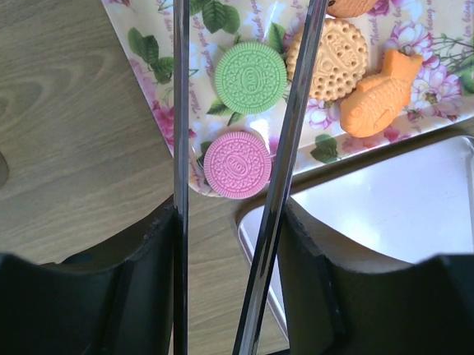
Q1. Would pushing the beige waffle round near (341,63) toward the gripper mean moving it rightward in the camera's view?
A1. no

Q2. Trading the positions of the beige waffle round and the pink cookie, which of them, the pink cookie or the beige waffle round, moves to the left?
A2. the beige waffle round

Q3. Of the left or right border of the picture, which does the floral tray near (434,11) sit away from?
A3. left

